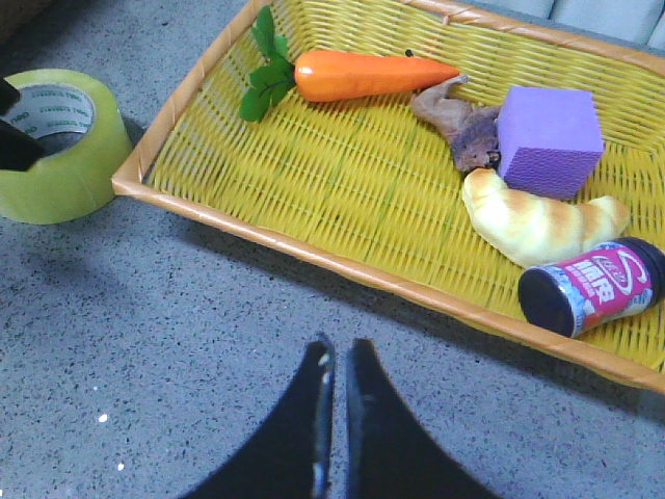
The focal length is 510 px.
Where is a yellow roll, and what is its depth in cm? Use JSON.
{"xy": [65, 186], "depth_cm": 34.6}
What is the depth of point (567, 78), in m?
0.43
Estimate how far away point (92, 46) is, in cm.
48.0
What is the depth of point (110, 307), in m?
0.33
